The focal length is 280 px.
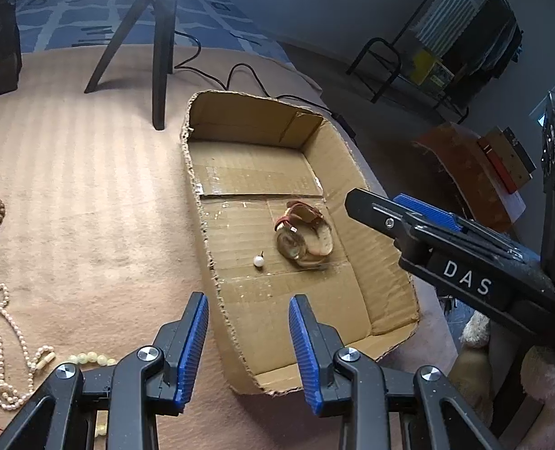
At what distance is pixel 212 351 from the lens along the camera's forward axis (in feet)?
0.617

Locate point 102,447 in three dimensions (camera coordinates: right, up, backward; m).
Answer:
(-0.112, -0.151, -0.113)

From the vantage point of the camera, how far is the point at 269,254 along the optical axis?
25.0 centimetres

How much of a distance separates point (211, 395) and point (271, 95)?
41.3 centimetres

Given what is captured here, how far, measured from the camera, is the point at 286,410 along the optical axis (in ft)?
0.614

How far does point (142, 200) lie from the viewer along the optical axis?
224 mm

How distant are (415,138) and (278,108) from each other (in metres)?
1.659

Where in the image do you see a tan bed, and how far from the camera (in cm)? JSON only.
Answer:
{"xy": [74, 198], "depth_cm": 19.3}

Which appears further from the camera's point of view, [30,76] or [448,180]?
[448,180]

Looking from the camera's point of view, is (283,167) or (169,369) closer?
(169,369)

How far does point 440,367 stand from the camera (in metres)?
0.289

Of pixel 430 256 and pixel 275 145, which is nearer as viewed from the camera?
pixel 430 256

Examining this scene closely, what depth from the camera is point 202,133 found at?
279mm

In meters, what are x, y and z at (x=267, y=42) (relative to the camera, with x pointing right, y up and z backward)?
(-0.013, 0.462, -0.597)

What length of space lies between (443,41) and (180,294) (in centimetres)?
220.7

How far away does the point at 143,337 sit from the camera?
6.65 inches

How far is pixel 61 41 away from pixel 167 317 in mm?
519

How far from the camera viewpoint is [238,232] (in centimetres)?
24.7
